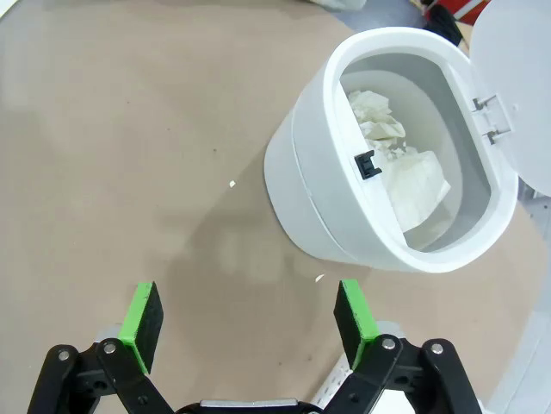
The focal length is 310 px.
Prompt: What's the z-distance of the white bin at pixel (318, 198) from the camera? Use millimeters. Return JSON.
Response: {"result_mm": 165}

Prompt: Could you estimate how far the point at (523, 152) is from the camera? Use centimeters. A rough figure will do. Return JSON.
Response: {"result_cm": 14}

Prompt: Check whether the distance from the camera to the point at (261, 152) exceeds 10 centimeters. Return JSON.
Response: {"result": true}

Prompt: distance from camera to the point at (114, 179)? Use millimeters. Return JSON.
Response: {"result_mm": 228}

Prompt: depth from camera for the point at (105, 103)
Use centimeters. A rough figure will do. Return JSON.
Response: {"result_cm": 23}

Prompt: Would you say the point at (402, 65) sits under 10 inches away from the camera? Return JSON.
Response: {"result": true}

